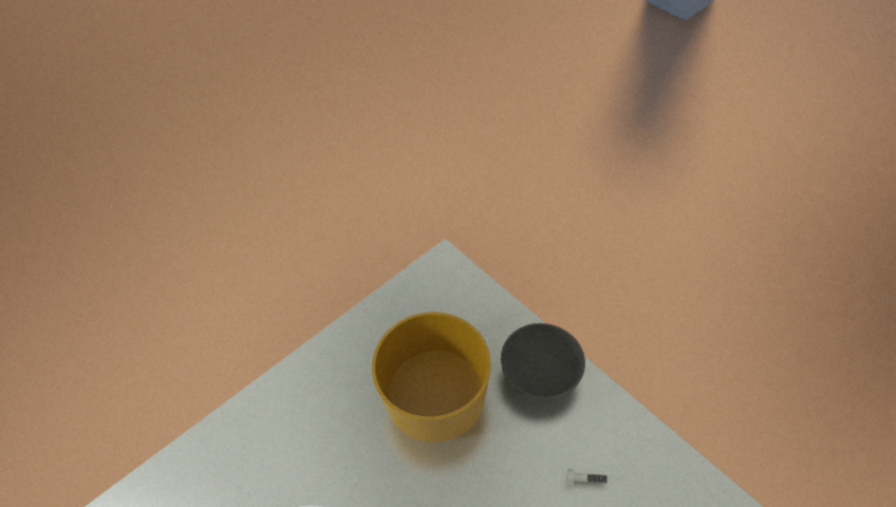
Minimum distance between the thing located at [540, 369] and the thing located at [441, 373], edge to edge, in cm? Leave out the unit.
2.1
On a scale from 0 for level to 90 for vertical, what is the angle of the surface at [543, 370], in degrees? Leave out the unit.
0
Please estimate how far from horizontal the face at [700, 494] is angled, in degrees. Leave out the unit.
0
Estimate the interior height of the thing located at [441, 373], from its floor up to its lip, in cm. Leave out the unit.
8.5
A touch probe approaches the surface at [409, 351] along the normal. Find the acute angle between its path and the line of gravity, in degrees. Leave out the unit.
84
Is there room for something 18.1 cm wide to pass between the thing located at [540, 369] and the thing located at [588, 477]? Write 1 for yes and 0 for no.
0
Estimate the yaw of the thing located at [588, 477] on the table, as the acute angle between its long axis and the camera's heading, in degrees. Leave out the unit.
83
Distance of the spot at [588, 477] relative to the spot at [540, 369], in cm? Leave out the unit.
15.6
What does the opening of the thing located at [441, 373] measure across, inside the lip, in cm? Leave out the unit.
13.9
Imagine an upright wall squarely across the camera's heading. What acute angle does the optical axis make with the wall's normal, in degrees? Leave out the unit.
53
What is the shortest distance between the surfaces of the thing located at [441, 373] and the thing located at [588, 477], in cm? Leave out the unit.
12.7
